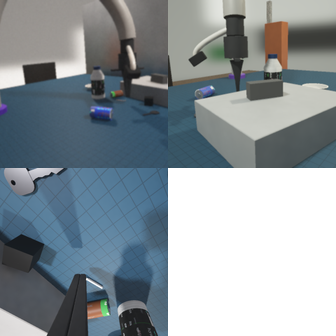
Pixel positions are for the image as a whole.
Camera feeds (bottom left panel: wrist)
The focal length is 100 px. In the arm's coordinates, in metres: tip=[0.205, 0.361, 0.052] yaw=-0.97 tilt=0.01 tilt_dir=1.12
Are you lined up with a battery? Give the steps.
Battery: pixel (98, 308)
Going straight down, the gripper lands at: (83, 262)
Offset right in the picture ≈ 0.022 m
Offset up in the picture ≈ -0.082 m
Picture right, in the arm's axes = (cos(yaw), sin(yaw)) = (cos(-0.97), sin(-0.97)) = (0.565, -0.825)
Picture up, in the arm's axes = (-sin(yaw), cos(yaw)) = (0.825, 0.565)
Move = offset right * picture right + offset up * picture up = 0.022 * (0.565, -0.825) + (-0.082) * (0.825, 0.565) = (-0.055, -0.064) m
New position = tip + move = (0.205, 0.361) + (-0.055, -0.064) = (0.150, 0.297) m
Distance to move = sqrt((-0.055)^2 + (-0.064)^2) = 0.084 m
Lined up (within 0.02 m)? 0.084 >= 0.02, so no
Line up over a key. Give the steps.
Key: pixel (26, 178)
Going straight down, the gripper lands at: (83, 262)
Offset right in the picture ≈ -0.042 m
Offset up in the picture ≈ 0.097 m
Picture right, in the arm's axes = (cos(yaw), sin(yaw)) = (cos(-0.97), sin(-0.97)) = (0.565, -0.825)
Picture up, in the arm's axes = (-sin(yaw), cos(yaw)) = (0.825, 0.565)
Move = offset right * picture right + offset up * picture up = -0.042 * (0.565, -0.825) + 0.097 * (0.825, 0.565) = (0.056, 0.089) m
New position = tip + move = (0.205, 0.361) + (0.056, 0.089) = (0.261, 0.450) m
Distance to move = sqrt(0.056^2 + 0.089^2) = 0.105 m
Lined up to begin with (within 0.02 m)? 0.105 >= 0.02, so no
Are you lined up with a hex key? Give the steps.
Hex key: pixel (94, 282)
Going straight down, the gripper lands at: (83, 262)
Offset right in the picture ≈ 0.015 m
Offset up in the picture ≈ -0.037 m
Picture right, in the arm's axes = (cos(yaw), sin(yaw)) = (cos(-0.97), sin(-0.97)) = (0.565, -0.825)
Picture up, in the arm's axes = (-sin(yaw), cos(yaw)) = (0.825, 0.565)
Move = offset right * picture right + offset up * picture up = 0.015 * (0.565, -0.825) + (-0.037) * (0.825, 0.565) = (-0.022, -0.033) m
New position = tip + move = (0.205, 0.361) + (-0.022, -0.033) = (0.183, 0.328) m
Distance to move = sqrt((-0.022)^2 + (-0.033)^2) = 0.040 m
Lined up (within 0.02 m)? 0.040 >= 0.02, so no
